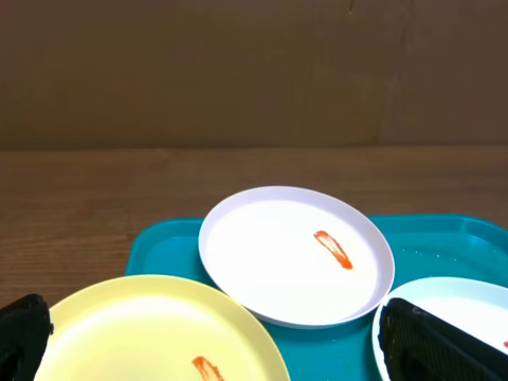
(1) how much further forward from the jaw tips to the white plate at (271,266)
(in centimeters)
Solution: 20.5 cm
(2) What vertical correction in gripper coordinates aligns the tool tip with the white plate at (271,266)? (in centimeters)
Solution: Down: 14.6 cm
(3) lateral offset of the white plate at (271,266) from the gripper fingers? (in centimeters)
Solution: Right: 5.6 cm
